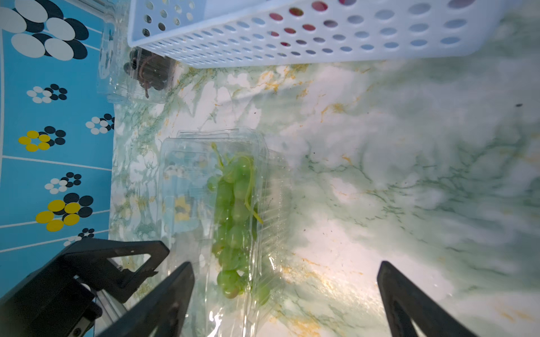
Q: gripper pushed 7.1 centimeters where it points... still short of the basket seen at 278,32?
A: yes
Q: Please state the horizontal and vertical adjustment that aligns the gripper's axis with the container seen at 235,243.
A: 1.7 inches to the left, 2.1 inches down
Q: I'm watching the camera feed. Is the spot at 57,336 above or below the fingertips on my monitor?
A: below
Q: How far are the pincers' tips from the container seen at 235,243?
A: 3.7 inches
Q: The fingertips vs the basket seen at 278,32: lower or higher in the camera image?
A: lower
